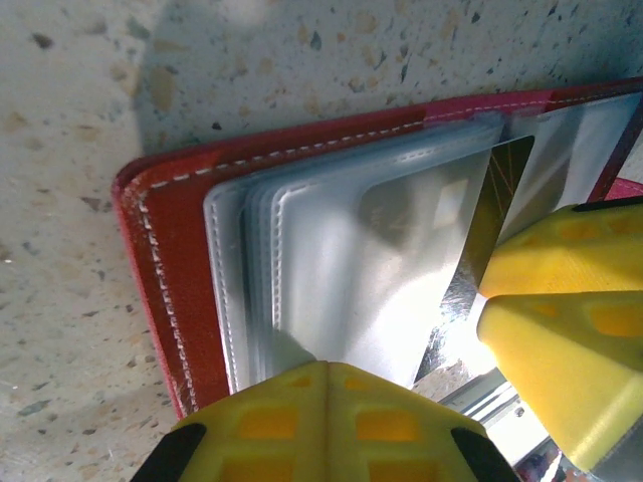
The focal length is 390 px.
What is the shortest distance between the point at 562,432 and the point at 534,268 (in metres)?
0.04

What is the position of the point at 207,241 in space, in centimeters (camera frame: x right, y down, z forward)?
(-1.8, 0.0, 6.2)

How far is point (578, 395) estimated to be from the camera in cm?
8.6

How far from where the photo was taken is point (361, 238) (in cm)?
7.4

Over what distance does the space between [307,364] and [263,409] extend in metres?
0.02

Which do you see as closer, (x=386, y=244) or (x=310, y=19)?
(x=310, y=19)

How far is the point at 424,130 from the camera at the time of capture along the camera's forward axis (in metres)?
0.08

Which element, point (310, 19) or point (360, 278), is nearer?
point (310, 19)

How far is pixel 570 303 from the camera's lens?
9.3cm

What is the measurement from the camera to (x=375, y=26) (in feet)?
0.21

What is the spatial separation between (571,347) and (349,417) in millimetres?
54

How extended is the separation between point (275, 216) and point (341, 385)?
38mm

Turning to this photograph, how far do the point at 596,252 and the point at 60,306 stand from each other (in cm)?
12.6

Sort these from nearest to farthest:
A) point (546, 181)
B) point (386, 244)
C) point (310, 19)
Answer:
point (310, 19) < point (386, 244) < point (546, 181)

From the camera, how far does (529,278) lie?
11.8cm

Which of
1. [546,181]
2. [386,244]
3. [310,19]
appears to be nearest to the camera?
[310,19]

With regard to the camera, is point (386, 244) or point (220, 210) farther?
point (386, 244)

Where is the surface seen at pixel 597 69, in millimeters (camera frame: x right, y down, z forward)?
(80, -49, 112)

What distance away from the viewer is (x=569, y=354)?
3.38 inches

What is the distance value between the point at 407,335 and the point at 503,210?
4.3cm

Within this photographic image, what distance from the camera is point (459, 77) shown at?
8.2cm

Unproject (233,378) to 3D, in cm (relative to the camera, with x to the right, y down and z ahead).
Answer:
(-1.8, 2.9, 8.1)

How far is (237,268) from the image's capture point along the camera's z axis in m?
0.07
